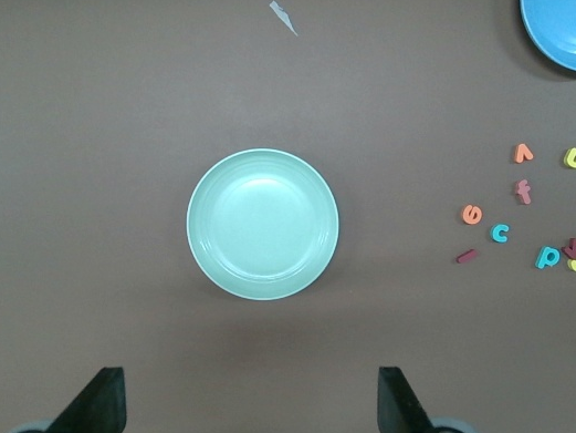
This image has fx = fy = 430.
- Estimate the true distance between the point at (213,236) and the point at (511,282). Measure in inches. Tell me briefly.
- It's about 16.4 inches.
- What's the z-distance of the point at (432,315) from the camera, in inches? Tell me briefly.
- Approximately 23.6 inches.
- The point at (511,282) is less than 60 inches from camera, true?
- yes
- How far does the point at (213,236) lie from the point of view of this shot, in inches? Tell me briefly.
- I'd estimate 22.4 inches.
- Camera-to-point at (205,78) range, in inches? Tell me briefly.
- Looks like 22.1 inches.
- need distance the point at (114,202) to the point at (432,315)
Measure in inches. Tell me briefly.
- They're about 18.3 inches apart.
- What's the camera's distance to the point at (473,0), in inches? Tell me briefly.
- Roughly 22.1 inches.
